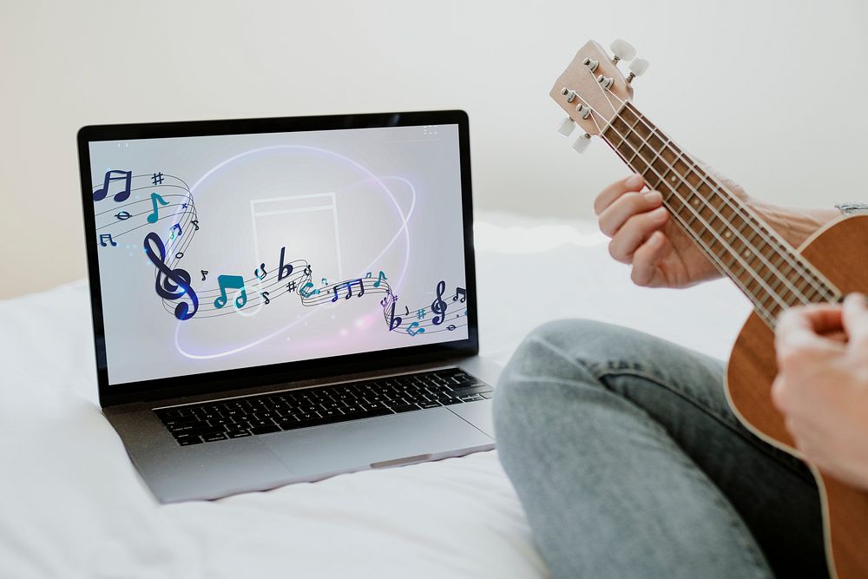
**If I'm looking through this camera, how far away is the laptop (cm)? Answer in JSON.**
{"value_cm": 118.4}

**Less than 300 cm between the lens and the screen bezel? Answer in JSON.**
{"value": true}

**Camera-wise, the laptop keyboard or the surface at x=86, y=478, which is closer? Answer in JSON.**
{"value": "surface at x=86, y=478"}

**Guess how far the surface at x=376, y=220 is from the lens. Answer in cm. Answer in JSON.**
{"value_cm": 121.4}

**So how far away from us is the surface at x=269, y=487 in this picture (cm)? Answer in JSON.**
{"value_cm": 96.6}

